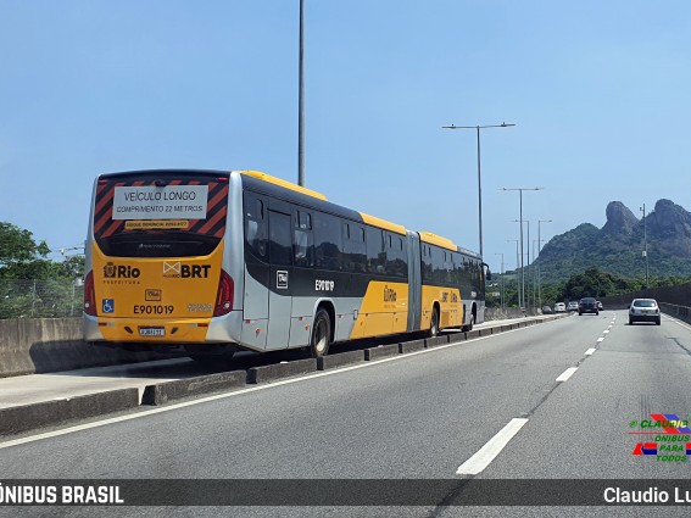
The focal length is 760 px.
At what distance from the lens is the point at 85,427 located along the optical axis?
7896mm

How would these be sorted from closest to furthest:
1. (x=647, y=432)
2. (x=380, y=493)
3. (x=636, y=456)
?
(x=380, y=493), (x=636, y=456), (x=647, y=432)

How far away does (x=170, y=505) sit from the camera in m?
5.07

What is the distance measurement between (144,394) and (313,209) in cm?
679

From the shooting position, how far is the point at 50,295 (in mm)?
17977

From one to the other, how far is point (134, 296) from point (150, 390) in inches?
127

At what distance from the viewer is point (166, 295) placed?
12.3 meters

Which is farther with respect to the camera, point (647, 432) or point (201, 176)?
point (201, 176)

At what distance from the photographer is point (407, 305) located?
21.8 metres

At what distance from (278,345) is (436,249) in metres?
13.0

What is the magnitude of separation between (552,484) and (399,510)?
139cm

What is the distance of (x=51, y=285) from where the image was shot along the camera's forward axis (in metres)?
18.1

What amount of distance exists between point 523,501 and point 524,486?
0.40m

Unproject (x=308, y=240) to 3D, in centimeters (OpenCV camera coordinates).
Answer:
(-72, -36, 1505)

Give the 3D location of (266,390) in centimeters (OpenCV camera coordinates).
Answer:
(-116, 192, 1110)

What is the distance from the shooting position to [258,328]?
12.8 meters

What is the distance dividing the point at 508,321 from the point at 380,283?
126 feet

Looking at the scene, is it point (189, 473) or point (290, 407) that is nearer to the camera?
point (189, 473)

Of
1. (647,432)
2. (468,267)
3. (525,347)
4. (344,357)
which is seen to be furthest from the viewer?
(468,267)

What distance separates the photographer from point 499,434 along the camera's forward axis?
25.3 ft

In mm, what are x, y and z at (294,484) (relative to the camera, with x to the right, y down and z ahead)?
(-378, 1663, 5610)

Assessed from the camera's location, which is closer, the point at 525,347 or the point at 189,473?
the point at 189,473

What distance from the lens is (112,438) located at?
7.33 metres
